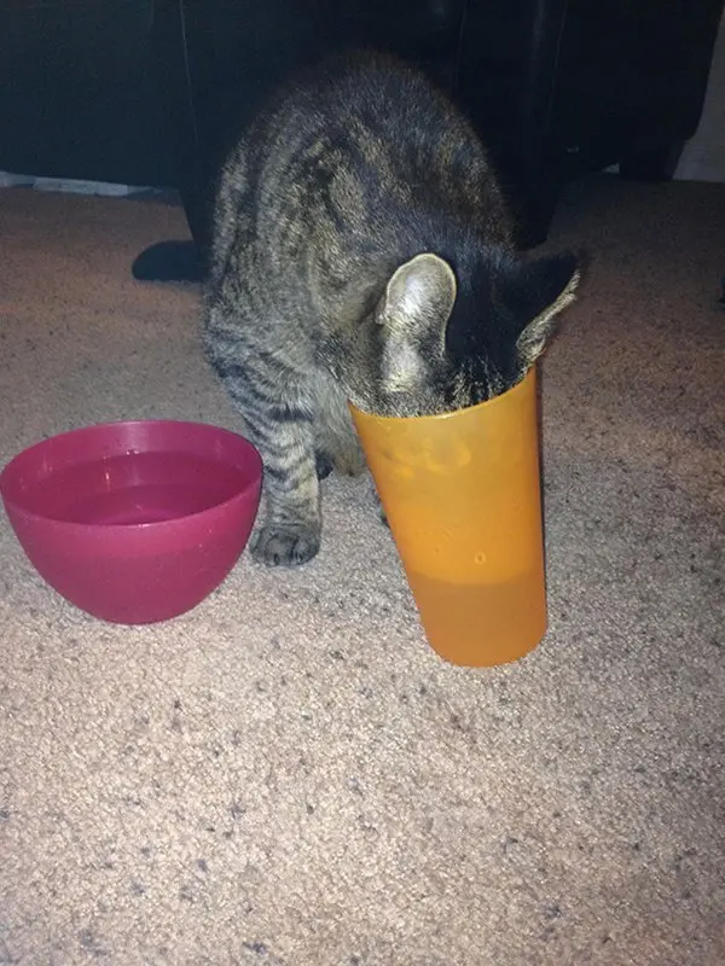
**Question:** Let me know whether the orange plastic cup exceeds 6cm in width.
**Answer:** Yes

